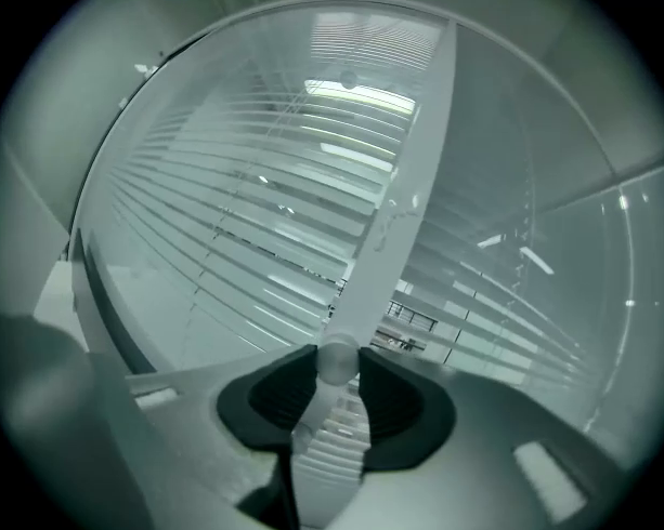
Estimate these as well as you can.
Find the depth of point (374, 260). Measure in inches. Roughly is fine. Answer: 4 inches
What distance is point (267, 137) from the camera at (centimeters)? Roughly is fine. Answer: 16 centimeters
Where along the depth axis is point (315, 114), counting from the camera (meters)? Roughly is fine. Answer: 0.15 meters
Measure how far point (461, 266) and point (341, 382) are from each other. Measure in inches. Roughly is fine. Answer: 6 inches
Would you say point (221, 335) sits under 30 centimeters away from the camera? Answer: Yes
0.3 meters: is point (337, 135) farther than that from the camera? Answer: No
